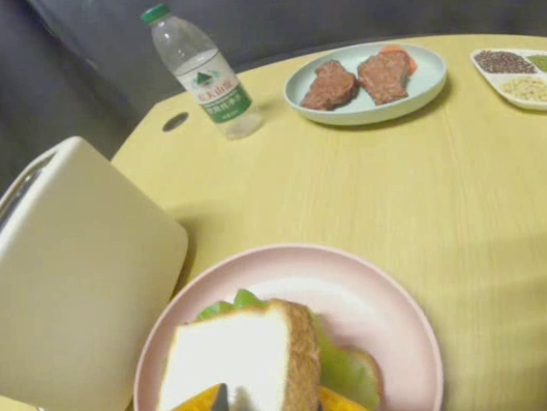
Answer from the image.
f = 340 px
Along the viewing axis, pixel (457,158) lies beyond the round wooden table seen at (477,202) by 0.037 m.
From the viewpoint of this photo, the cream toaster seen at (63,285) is 0.193 m away.
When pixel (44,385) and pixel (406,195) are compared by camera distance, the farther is pixel (406,195).
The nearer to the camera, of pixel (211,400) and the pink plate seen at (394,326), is pixel (211,400).
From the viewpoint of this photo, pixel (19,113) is 0.597 m away.
